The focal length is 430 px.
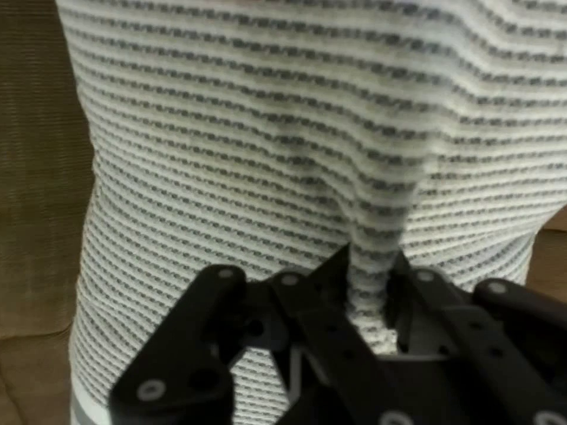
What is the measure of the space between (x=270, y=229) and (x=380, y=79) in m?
0.070

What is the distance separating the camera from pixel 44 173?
42.6 centimetres

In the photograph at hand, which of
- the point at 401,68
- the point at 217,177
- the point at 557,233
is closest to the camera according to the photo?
the point at 401,68

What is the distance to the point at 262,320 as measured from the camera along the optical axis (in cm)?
10.5

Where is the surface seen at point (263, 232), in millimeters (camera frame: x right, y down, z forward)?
(-8, 8, 168)

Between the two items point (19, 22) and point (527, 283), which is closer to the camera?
point (19, 22)

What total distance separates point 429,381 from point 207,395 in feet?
0.149

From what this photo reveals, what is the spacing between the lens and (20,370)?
518mm

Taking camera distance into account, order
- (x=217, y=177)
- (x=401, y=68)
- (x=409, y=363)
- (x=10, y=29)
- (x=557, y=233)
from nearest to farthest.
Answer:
(x=409, y=363)
(x=401, y=68)
(x=217, y=177)
(x=10, y=29)
(x=557, y=233)

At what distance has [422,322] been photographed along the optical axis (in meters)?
0.115

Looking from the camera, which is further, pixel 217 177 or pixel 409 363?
pixel 217 177

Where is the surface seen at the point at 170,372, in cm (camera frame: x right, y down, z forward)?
(-2.3, 3.3, 8.8)

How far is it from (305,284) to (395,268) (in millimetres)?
35

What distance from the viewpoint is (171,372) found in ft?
0.290

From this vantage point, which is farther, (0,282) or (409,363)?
(0,282)

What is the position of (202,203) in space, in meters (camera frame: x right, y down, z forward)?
(-0.032, -0.004, 0.171)

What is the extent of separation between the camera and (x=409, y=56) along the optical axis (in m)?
0.119

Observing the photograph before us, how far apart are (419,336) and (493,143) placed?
68 mm

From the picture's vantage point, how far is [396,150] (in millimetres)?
128

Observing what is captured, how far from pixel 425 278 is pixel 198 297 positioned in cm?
6.5

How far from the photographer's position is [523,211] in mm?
164

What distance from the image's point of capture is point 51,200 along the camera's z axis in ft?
1.431

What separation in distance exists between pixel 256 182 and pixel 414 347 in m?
0.078
